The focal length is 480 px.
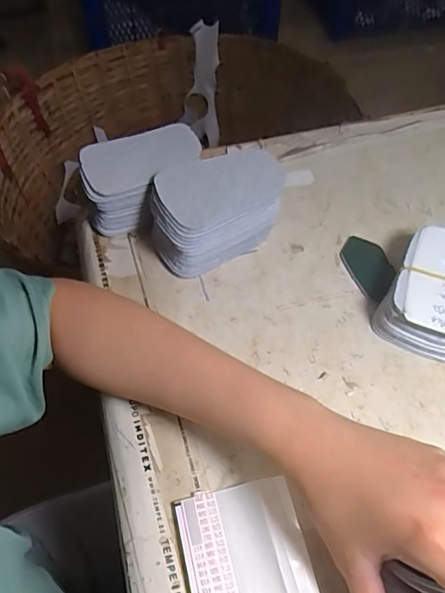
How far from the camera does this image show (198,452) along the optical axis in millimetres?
330

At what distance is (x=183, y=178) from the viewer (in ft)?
1.318

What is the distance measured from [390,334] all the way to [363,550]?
180 mm

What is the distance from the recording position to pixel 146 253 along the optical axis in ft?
1.450

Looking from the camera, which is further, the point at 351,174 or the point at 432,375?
the point at 351,174

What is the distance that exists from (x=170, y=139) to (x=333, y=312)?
210mm

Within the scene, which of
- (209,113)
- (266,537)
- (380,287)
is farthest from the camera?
(209,113)

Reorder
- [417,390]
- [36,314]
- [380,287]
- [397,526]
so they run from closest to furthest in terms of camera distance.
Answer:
[397,526] → [36,314] → [417,390] → [380,287]

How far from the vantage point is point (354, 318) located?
1.313 ft

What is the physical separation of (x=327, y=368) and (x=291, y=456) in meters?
0.125

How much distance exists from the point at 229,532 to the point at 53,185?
3.607 ft

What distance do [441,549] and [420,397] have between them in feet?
0.520

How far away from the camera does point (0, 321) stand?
292mm

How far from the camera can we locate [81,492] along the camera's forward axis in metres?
0.549

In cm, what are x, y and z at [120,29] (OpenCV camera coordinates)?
(-41.3, -106.2, 198.2)

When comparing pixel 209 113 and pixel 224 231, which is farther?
pixel 209 113

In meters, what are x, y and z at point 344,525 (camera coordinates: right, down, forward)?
(0.062, 0.116, 0.238)

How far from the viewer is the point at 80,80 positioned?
119.1 centimetres

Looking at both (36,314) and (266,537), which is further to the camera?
(36,314)

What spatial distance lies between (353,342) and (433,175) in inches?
8.53

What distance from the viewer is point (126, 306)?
346 mm

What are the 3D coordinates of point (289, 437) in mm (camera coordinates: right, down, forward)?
(36, 78, 260)

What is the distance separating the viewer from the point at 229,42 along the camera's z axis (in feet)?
3.811
